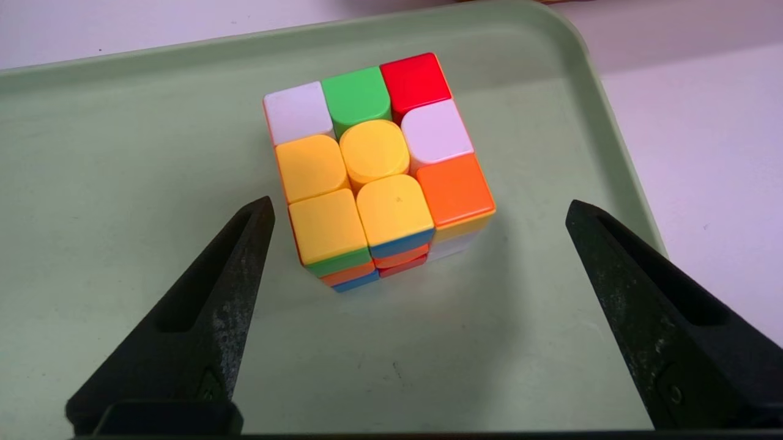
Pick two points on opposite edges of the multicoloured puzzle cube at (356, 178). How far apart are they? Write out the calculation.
True size ≈ 5.5 cm
Edge pixels: (285, 198), (473, 147)
Apparent size = √((473 - 285)² + (198 - 147)²) = 195 px
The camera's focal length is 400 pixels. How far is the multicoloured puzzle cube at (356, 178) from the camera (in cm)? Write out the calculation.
Depth = focal length · true size / apparent size = 400 · 5.5 / 195 = 11.3 cm
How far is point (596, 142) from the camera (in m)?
0.174
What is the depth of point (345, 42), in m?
0.189
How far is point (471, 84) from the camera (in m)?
0.186
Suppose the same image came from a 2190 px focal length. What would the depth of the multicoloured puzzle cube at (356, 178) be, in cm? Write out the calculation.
Depth = focal length · true size / apparent size = 2190 · 5.5 / 195 = 61.8 cm
